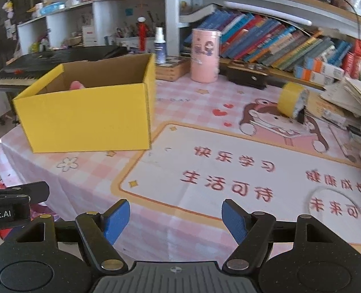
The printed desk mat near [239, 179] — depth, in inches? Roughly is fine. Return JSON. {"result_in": 12}
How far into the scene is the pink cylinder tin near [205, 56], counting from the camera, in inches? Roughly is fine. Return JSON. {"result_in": 23}
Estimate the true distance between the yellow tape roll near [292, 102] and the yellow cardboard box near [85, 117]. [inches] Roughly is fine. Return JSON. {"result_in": 17}
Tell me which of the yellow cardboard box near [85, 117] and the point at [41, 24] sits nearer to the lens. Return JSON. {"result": "yellow cardboard box near [85, 117]"}
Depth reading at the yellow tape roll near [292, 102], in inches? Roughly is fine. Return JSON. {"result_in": 17}
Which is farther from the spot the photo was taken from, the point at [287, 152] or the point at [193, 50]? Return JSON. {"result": "point at [193, 50]"}
